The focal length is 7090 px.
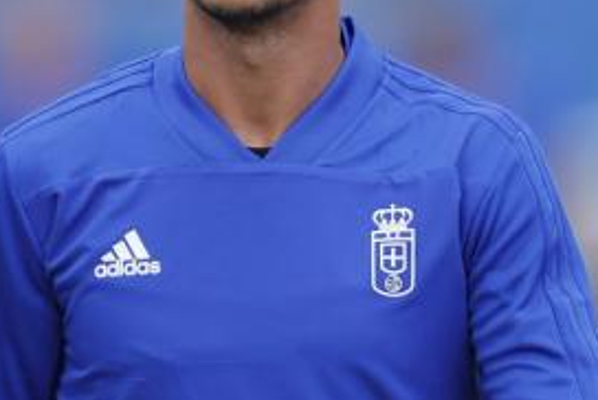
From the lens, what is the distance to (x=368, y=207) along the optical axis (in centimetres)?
1057

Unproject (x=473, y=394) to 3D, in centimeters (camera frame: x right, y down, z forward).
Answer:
(26, 29, 1073)

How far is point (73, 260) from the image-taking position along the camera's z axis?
10.7 meters

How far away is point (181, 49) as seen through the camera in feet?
36.2

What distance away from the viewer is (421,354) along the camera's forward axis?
10.5m

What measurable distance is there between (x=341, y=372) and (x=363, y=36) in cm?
85

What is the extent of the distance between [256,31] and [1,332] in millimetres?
602

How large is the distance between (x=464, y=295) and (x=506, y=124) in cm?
35

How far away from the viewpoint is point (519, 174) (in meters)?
10.6

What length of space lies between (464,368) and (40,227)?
68cm

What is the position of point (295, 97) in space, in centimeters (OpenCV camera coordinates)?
(-1, -16, 1082)

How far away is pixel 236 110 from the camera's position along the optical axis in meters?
10.8

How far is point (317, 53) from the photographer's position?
35.6 ft

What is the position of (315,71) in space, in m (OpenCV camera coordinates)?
(0.03, -0.20, 10.85)

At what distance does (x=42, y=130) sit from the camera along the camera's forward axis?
10.8 m

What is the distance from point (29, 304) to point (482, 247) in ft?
2.33

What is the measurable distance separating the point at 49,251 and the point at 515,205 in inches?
28.3

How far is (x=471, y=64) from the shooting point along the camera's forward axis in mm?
25153
